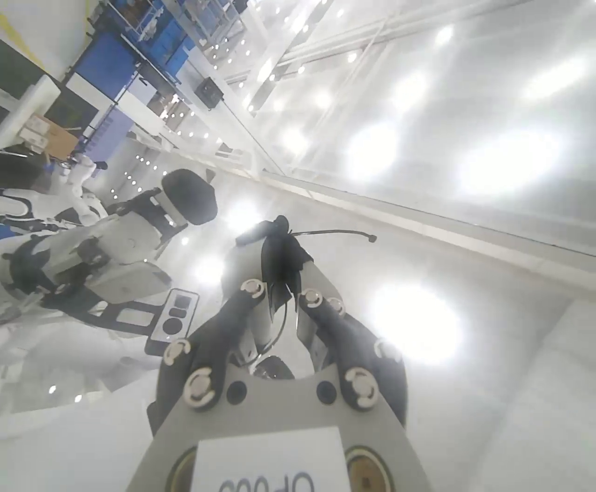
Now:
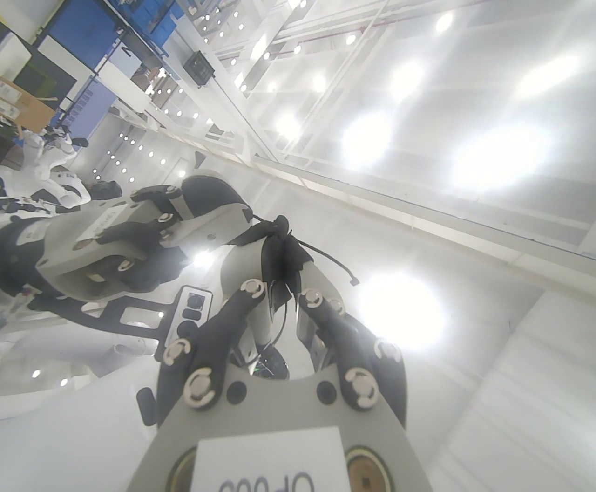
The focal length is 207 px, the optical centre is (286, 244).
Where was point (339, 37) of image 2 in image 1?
[340, 56]
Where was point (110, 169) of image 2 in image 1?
[126, 189]
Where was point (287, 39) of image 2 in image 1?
[291, 61]
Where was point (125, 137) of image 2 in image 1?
[140, 158]
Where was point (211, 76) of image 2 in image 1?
[220, 99]
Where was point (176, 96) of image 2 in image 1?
[188, 119]
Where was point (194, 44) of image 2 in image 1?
[205, 71]
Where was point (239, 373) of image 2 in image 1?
on the gripper
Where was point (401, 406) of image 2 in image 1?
on the gripper
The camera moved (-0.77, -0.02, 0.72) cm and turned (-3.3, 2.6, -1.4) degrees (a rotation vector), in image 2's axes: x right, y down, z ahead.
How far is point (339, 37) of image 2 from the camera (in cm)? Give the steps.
In image 1: (340, 56)
Lens distortion: small
Without the rotation = (340, 56) rotated by (3.3, -2.6, 1.4) degrees = (338, 37)
Disparity in x = 338 - 339 = -1 px, too small to triangulate
Depth by eye ≈ 444.1 cm
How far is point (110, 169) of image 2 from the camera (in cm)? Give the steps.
In image 1: (126, 189)
Lens distortion: small
Without the rotation = (126, 189) rotated by (3.3, -2.6, 1.4) degrees = (109, 169)
Disparity in x = 109 - 110 = -1 px, too small to triangulate
Depth by eye ≈ 635.8 cm
